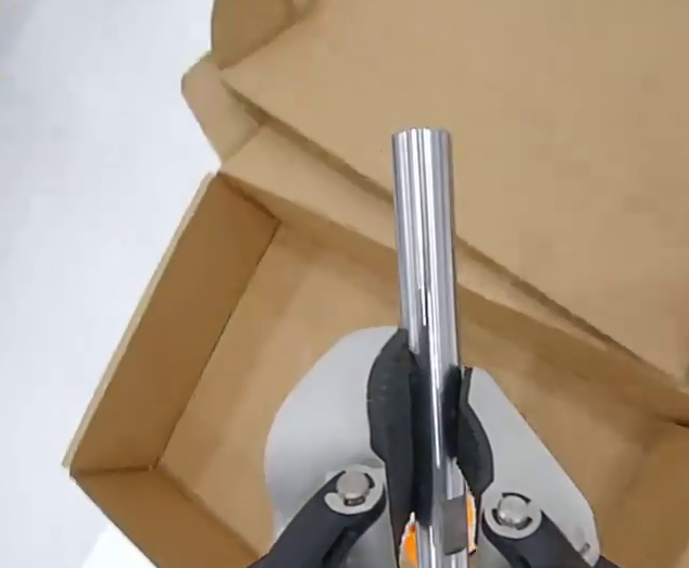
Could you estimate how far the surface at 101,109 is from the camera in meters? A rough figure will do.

The surface at 101,109 sits about 1.7 meters away.

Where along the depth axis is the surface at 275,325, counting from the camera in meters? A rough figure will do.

Around 0.4 meters.

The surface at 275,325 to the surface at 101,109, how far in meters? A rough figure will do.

Roughly 1.6 meters in a straight line.

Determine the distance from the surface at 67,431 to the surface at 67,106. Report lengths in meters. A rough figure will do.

It comes to 1.0 meters.

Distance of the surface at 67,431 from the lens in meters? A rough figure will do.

About 1.5 meters.

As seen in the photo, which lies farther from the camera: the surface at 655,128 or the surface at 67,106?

My answer is the surface at 67,106.

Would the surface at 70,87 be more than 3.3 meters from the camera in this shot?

no

